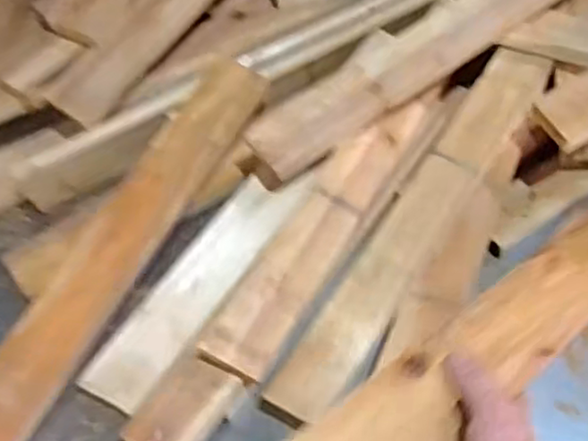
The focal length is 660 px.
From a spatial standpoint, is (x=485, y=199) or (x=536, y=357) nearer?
(x=536, y=357)

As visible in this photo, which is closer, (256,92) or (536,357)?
(536,357)

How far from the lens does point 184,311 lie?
67.0cm

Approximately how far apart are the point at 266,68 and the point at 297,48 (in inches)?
1.85

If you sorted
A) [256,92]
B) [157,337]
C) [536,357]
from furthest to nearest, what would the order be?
[256,92], [157,337], [536,357]

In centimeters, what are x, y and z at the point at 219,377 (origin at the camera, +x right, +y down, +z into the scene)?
(-6.4, 14.4, 61.4)

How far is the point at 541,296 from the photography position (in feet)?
1.872

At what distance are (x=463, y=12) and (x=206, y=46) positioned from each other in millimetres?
299

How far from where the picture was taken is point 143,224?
27.59 inches

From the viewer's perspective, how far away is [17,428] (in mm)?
641

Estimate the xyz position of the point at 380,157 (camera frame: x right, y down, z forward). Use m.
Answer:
(0.094, -0.065, 0.698)

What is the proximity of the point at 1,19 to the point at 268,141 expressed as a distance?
0.400 metres

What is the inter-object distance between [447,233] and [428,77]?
18.2cm

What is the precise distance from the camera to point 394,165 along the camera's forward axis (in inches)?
27.59

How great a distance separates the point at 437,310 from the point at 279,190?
20.7 cm

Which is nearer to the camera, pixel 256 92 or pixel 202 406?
pixel 202 406

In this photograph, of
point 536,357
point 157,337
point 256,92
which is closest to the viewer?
point 536,357

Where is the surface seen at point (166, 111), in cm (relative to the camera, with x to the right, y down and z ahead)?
(-12.5, -11.2, 75.9)

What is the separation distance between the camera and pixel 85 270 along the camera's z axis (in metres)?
0.679

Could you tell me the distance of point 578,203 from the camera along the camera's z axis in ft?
2.236

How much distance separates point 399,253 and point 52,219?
1.241ft

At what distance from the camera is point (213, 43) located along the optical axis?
0.826 metres

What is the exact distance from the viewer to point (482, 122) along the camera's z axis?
70.0 cm
